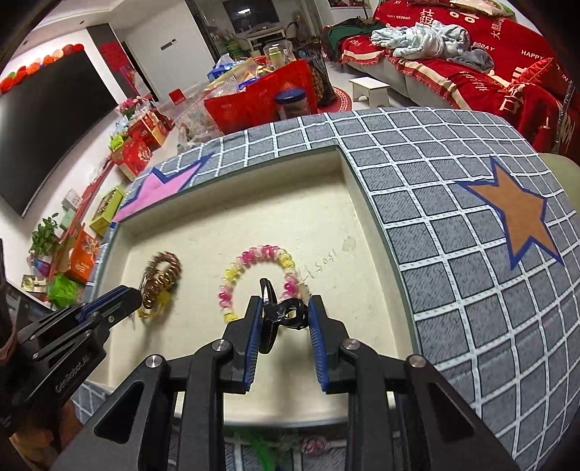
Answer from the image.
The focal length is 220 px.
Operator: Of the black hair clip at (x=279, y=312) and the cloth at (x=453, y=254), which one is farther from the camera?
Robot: The cloth.
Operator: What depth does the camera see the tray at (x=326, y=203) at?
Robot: 7.7 in.
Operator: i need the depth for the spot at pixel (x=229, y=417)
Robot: 4.7 in.
